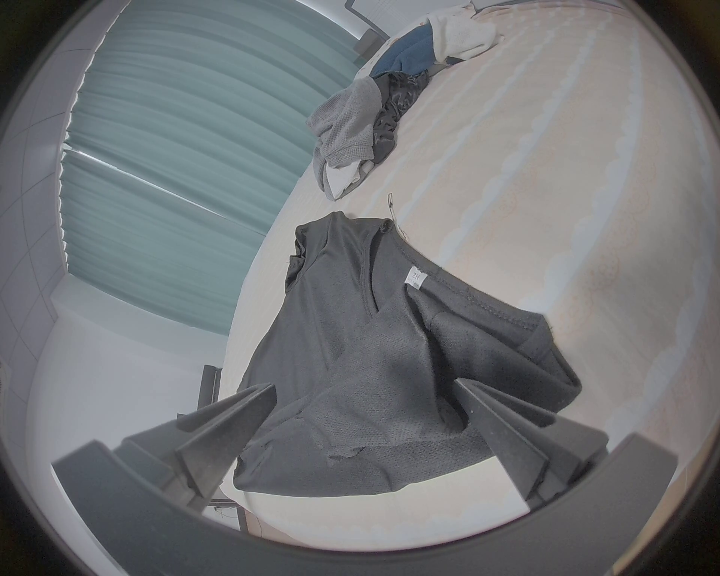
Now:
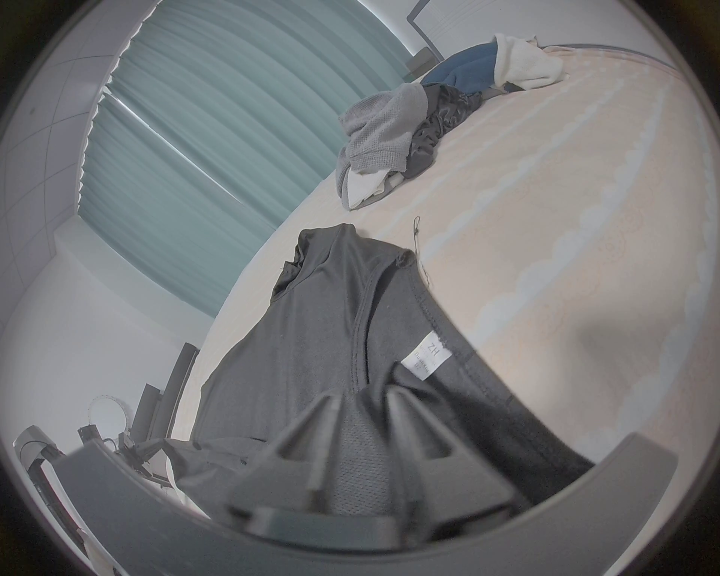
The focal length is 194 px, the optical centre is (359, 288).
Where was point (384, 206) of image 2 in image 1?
[363, 190]
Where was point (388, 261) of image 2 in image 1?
[374, 230]
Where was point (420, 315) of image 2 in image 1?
[403, 259]
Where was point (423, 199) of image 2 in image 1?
[392, 178]
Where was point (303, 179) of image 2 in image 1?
[280, 181]
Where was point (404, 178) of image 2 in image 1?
[374, 163]
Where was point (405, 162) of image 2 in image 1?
[372, 151]
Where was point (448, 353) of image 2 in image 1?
[425, 275]
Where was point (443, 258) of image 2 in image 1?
[412, 218]
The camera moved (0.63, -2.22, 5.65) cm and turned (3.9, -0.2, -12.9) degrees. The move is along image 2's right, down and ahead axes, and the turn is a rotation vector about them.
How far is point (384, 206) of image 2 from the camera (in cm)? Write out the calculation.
In image 1: (363, 190)
Lens distortion: small
Without the rotation = (363, 190) rotated by (-3.9, 0.2, 12.9) degrees = (383, 209)
Shift in y = 209 - 206 = 3 px, too small to triangulate
Depth by eye ≈ 24.9 cm
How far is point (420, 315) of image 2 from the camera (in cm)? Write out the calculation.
In image 1: (403, 259)
Lens distortion: small
Without the rotation = (403, 259) rotated by (-3.9, 0.2, 12.9) degrees = (407, 283)
Shift in y = 283 - 315 = -32 px
Pixels from centre = 283 - 288 = -5 px
Depth = (focal length * move down - pixels from centre * move ahead) / shift = (194 * (-2.22) - (-5) * 5.65) / (-32) = (-430.68 - (-28.25)) / (-32) = -402.43 / (-32) = 12.6 cm
